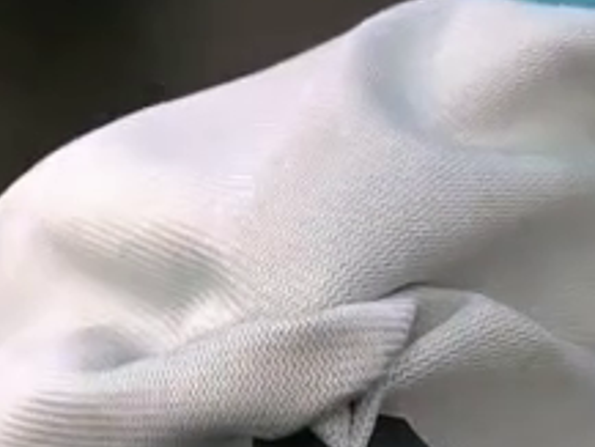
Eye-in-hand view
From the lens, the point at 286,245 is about 10.7 cm away.
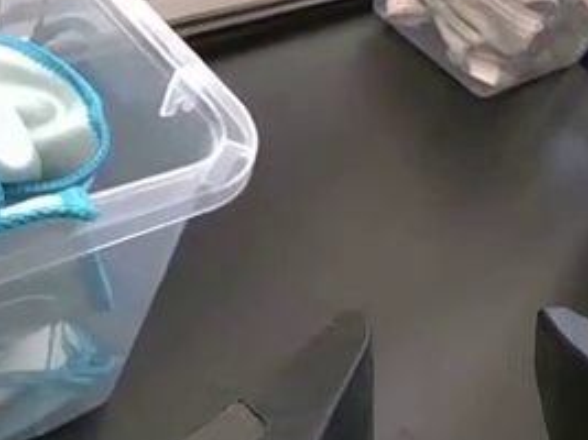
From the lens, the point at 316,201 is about 44.9 cm away.
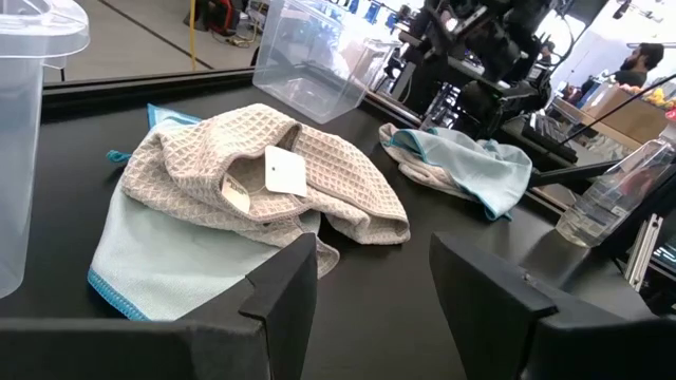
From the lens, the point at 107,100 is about 34.7 cm away.
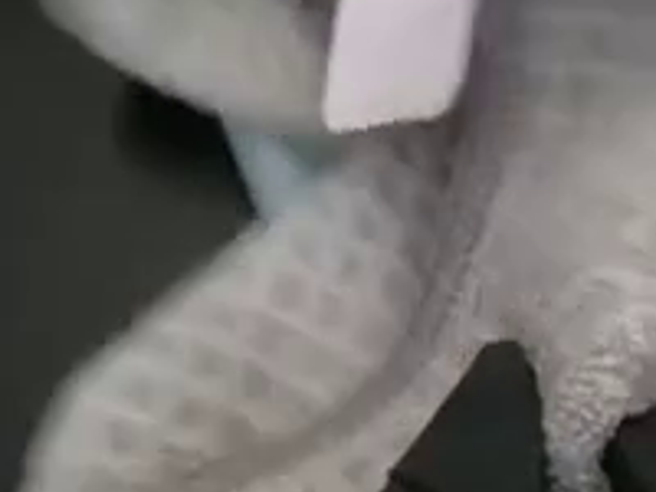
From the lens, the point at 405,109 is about 14.9 cm away.
